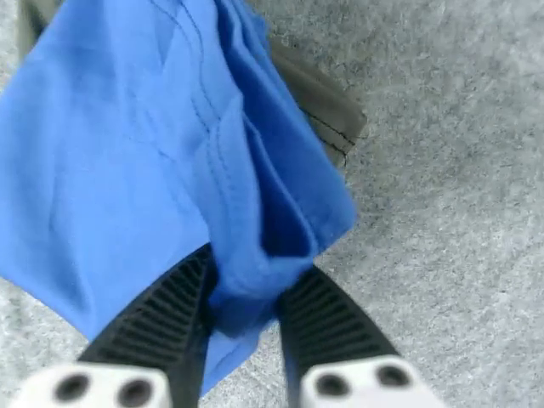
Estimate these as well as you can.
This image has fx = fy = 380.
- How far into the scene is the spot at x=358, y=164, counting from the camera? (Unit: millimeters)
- 195 millimeters
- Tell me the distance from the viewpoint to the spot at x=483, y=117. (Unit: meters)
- 0.182 meters
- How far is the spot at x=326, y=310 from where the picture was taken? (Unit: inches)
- 3.9 inches
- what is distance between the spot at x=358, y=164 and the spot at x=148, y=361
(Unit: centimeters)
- 14.3 centimeters
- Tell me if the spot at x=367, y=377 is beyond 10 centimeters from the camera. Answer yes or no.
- no
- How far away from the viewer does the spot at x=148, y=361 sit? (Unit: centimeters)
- 8.2 centimeters
